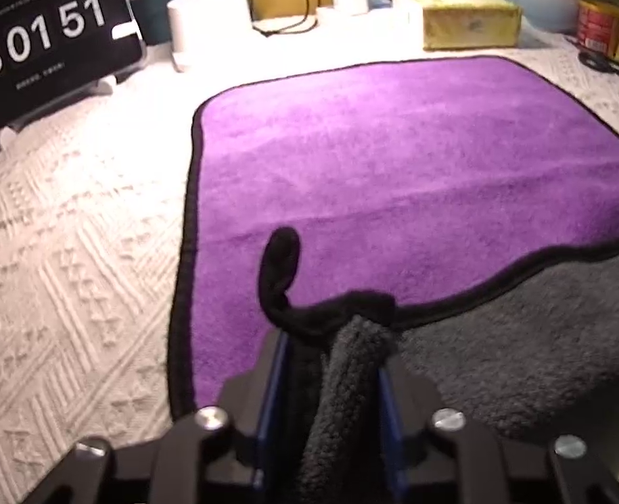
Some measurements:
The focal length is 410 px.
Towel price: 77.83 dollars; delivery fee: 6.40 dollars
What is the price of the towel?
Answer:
The towel's price is 77.83 dollars.
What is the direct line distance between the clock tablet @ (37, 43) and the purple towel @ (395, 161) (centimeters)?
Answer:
about 41.7 centimetres
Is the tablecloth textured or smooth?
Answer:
Textured
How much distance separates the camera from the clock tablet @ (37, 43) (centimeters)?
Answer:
about 33.1 centimetres
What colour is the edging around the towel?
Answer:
Black
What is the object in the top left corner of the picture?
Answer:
A digital clock display
